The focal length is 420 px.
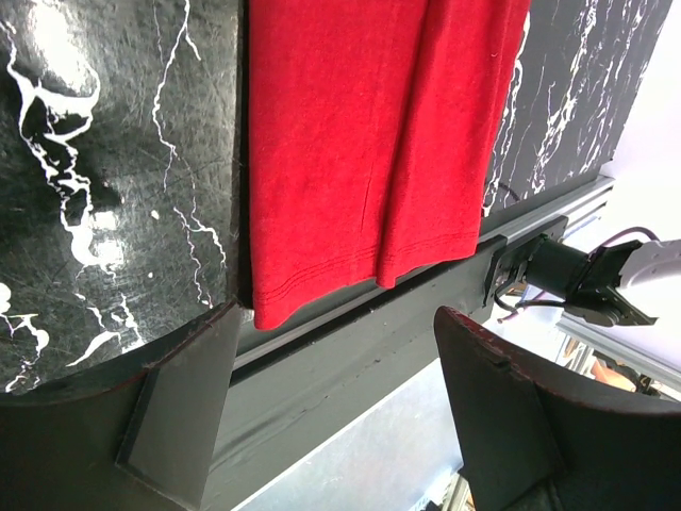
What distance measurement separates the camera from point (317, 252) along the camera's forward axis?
260 mm

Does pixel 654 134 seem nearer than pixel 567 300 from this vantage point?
No

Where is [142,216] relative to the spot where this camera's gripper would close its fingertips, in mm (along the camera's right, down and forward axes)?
(-85, -38, 31)

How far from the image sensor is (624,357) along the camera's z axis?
2.531 ft

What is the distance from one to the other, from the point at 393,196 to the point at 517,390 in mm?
215

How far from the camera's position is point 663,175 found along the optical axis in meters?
0.663

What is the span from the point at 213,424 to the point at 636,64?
0.681 metres

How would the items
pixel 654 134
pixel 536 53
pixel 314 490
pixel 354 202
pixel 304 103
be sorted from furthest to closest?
1. pixel 654 134
2. pixel 314 490
3. pixel 536 53
4. pixel 354 202
5. pixel 304 103

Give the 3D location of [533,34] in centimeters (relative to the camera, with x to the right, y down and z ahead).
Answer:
(15.8, -18.6, 33.9)

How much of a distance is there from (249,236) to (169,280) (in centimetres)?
4.6

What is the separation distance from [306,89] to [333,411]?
0.862 ft

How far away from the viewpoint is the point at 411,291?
36.9cm

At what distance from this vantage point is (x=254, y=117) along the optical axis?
0.194 metres

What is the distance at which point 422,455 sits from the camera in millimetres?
577

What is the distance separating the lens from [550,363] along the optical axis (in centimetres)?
9.2

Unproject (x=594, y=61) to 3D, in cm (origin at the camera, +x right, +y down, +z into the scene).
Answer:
(27.5, -21.6, 44.7)

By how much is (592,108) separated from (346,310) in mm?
417

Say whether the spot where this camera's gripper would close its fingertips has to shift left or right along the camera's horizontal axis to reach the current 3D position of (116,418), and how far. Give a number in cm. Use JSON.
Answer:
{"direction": "left", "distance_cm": 3.7}

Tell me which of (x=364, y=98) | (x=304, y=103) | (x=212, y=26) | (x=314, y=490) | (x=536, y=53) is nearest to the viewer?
(x=212, y=26)

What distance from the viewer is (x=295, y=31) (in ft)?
0.622

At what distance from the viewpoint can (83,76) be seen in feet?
0.478

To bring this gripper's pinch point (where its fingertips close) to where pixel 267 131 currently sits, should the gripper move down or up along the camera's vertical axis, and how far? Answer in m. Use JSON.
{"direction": "up", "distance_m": 0.081}

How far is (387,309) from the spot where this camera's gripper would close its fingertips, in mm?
209

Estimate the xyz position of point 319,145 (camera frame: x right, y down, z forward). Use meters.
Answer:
(-0.012, -0.063, 0.227)

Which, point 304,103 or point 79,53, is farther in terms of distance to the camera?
point 304,103

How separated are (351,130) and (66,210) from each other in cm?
14.9

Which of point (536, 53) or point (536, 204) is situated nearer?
point (536, 53)
